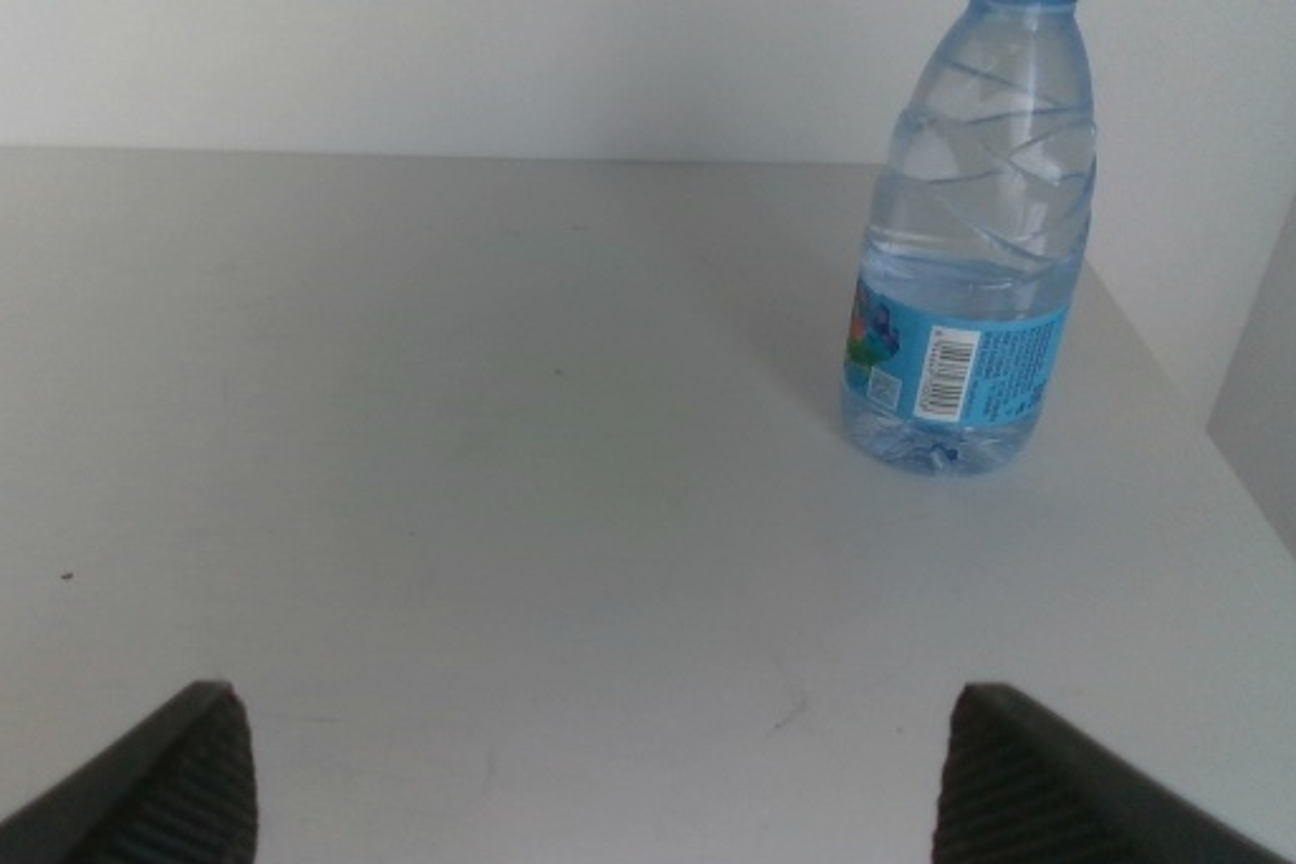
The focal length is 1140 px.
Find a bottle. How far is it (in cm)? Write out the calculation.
Location: (984, 190)
Endpoints: (872, 213), (1083, 253)
Span in the image = √((1083 - 872)² + (253 - 213)²) = 215 px
True span ≈ 6.1 cm
Depth = focal length × true span / span in the image = 1140 × 6.1 / 215 = 32.3 cm
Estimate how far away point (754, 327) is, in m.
0.486
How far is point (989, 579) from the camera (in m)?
0.359
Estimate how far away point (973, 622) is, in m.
0.343
